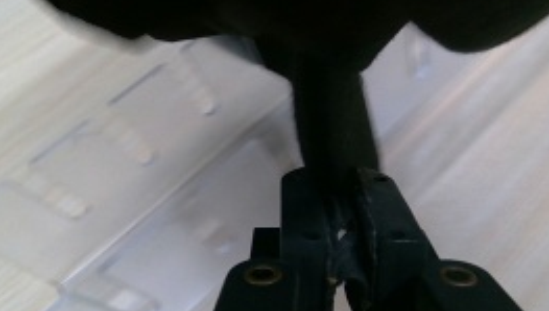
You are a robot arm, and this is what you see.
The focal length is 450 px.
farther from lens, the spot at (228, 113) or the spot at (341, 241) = The spot at (228, 113)
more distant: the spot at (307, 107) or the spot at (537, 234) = The spot at (537, 234)
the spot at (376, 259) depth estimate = 8 cm
